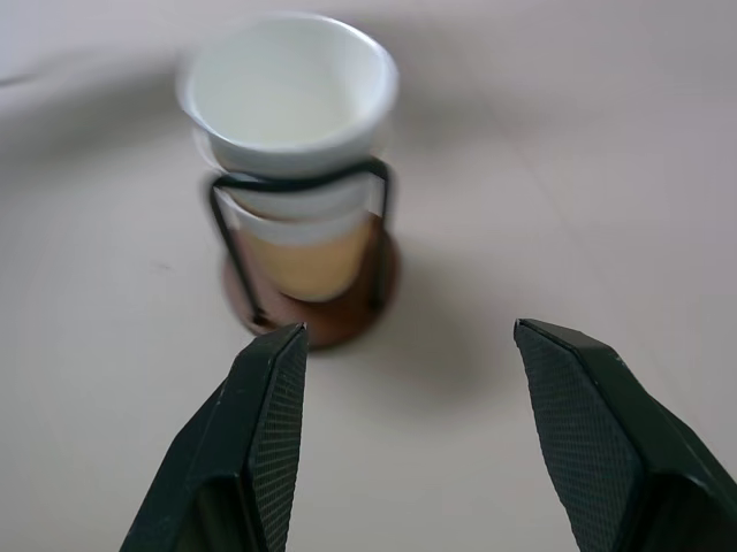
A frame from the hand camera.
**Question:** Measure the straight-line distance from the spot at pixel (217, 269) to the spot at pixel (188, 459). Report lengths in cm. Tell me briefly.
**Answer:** Straight line: 22.8 centimeters.

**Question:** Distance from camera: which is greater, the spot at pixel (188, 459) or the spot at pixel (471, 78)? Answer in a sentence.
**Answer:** The spot at pixel (471, 78) is further.

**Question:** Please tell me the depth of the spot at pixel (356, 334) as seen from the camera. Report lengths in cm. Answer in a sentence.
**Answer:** Its depth is about 25.8 centimeters.

